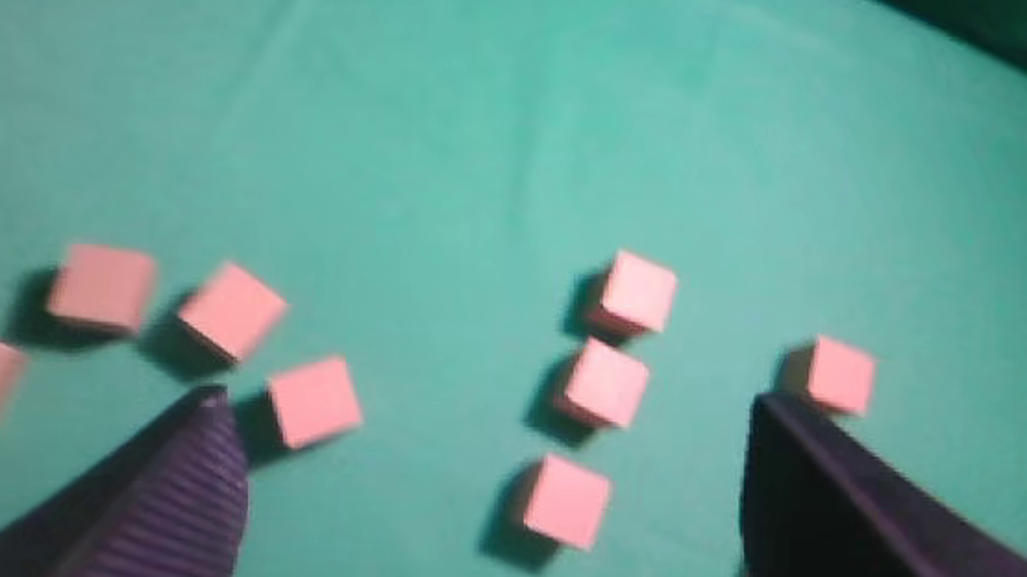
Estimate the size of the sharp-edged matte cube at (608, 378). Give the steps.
True size ~ 3.4 cm
Edge pixels: (586, 423), (622, 352)
Size in pixels = sqrt((622 - 586)**2 + (423 - 352)**2) = 80 px
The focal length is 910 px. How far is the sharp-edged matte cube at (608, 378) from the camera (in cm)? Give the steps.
Depth = focal length * true size / size in pixels = 910 * 3.4 / 80 = 38.7 cm
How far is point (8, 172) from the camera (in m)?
0.382
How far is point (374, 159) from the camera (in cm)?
42.8
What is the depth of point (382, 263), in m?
0.412
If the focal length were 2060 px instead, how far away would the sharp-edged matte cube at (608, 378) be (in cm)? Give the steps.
Depth = focal length * true size / size in pixels = 2060 * 3.4 / 80 = 87.5 cm
